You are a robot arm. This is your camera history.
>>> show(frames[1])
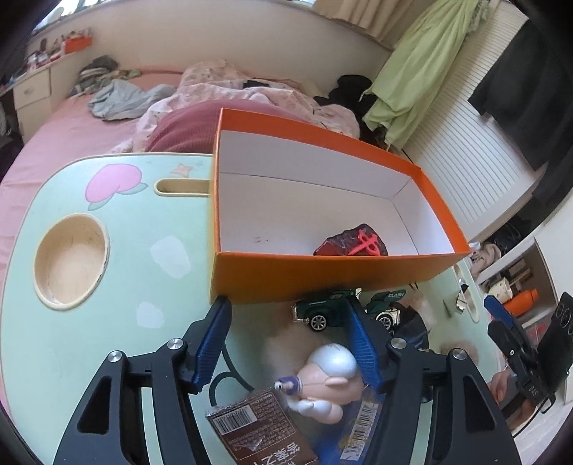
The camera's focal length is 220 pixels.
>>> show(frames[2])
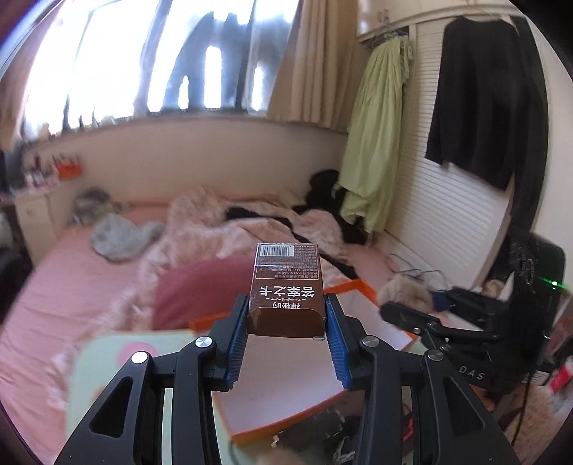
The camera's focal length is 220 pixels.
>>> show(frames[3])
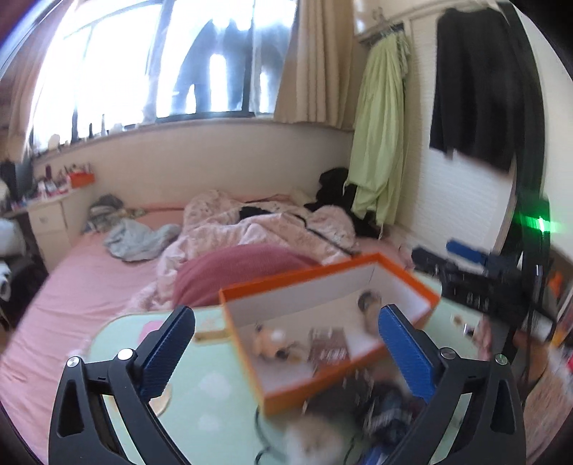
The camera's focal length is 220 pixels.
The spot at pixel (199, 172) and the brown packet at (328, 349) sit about 132.2 centimetres from each other.
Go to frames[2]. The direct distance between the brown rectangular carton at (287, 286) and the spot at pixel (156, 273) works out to 57.7 centimetres.
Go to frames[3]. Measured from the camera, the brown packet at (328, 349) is 21.4 centimetres away.
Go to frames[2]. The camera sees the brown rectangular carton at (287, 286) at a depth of 11.8 centimetres.
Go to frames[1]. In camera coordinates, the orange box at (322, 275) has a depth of 11.6 centimetres.
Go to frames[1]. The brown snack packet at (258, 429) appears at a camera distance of 7.8 centimetres.
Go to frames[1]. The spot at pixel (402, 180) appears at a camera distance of 23.8 centimetres.
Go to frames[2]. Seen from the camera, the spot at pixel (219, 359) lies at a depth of 7.4 centimetres.
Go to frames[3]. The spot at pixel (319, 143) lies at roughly 136.0 centimetres from the camera.
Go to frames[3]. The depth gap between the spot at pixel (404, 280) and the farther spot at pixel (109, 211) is 76.6 centimetres.
